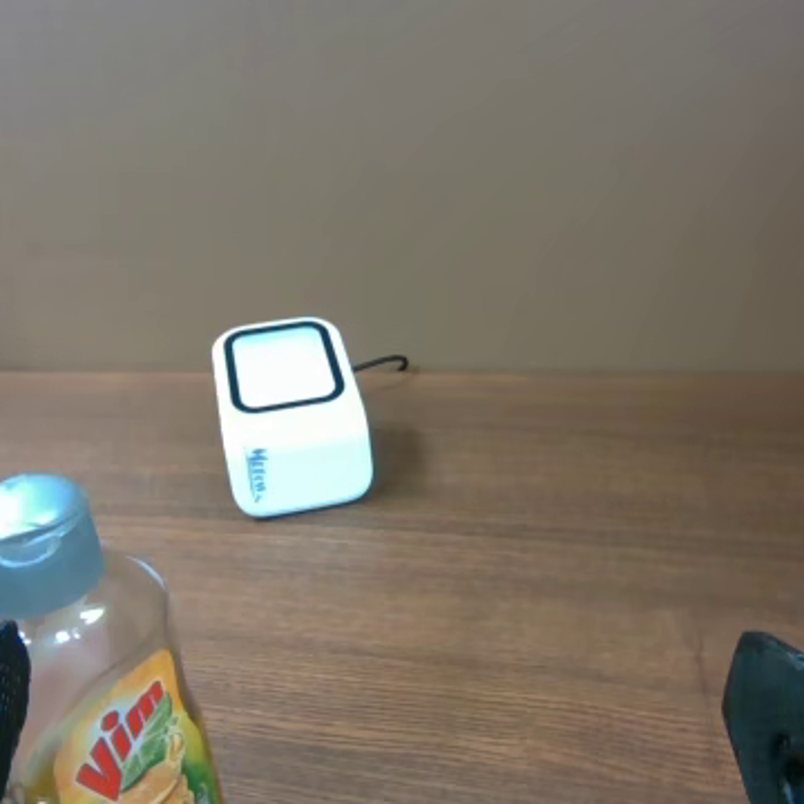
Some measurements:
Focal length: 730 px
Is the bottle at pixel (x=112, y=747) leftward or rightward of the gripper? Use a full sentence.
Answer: Aligning the TCP with the bottle at pixel (x=112, y=747) requires a shift to the left.
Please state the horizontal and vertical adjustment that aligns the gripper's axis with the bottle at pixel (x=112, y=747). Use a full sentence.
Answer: To center the bottle at pixel (x=112, y=747) on the tool axis, the gripper moves 7.0 cm left and 9.2 cm down.
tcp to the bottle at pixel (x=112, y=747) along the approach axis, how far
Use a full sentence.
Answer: In the pointing direction, the distance still to close between the jaws and the bottle at pixel (x=112, y=747) is 6.3 cm.
